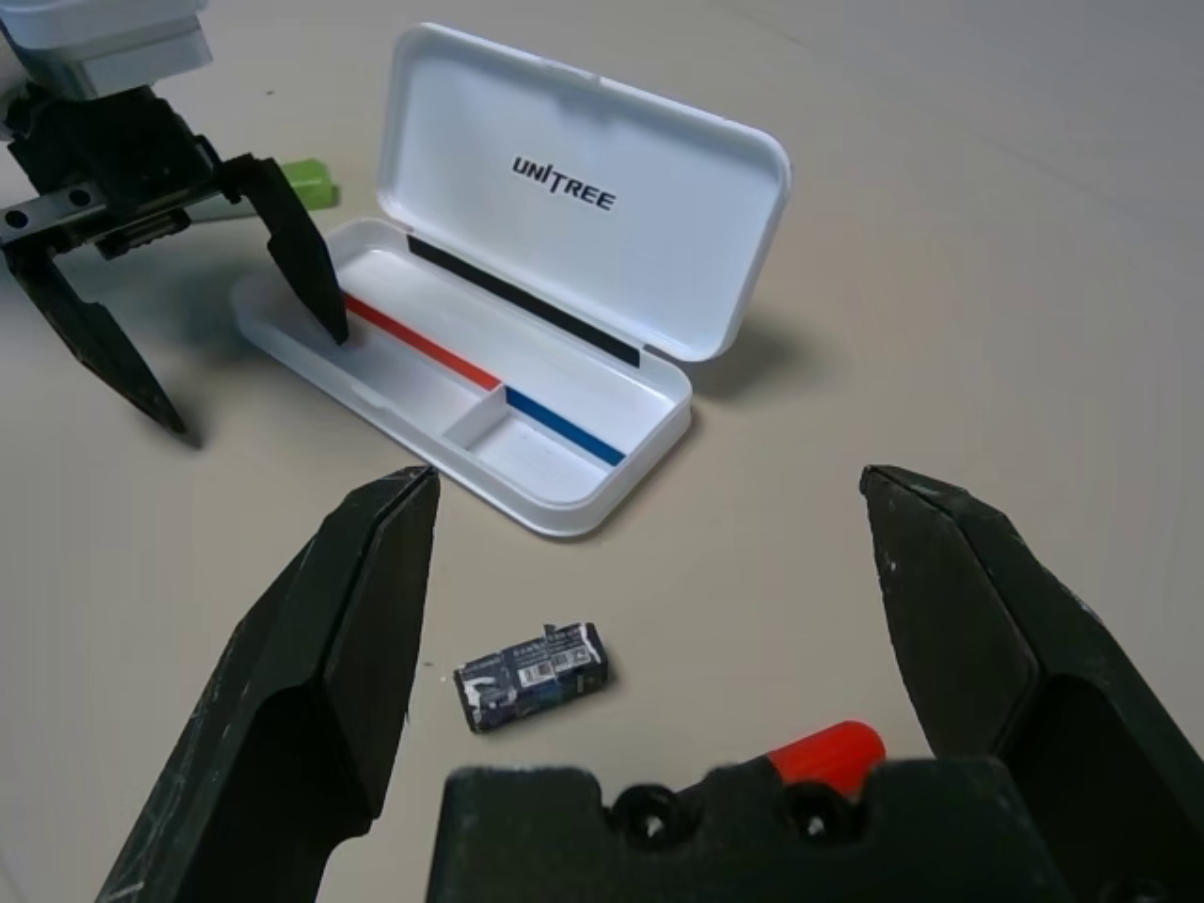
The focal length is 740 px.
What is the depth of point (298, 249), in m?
0.305
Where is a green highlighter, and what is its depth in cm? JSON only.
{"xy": [311, 179], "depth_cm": 39.7}
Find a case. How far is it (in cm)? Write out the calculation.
Position in the image: (578, 226)
Edges: (404, 443), (638, 90)
Span in pixels = √((638 − 404)² + (443 − 90)²) = 424 px
Actual span ≈ 16.2 cm
Distance from the camera = focal length × actual span ÷ span in pixels = 740 × 16.2 ÷ 424 = 28.3 cm
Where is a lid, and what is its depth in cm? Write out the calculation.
Position in the image: (621, 202)
Edges: (533, 292), (606, 79)
Span in pixels = √((606 − 533)² + (292 − 79)²) = 225 px
Actual span ≈ 9.1 cm
Distance from the camera = focal length × actual span ÷ span in pixels = 740 × 9.1 ÷ 225 = 29.9 cm
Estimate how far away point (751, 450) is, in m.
0.283
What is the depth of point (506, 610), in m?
0.238
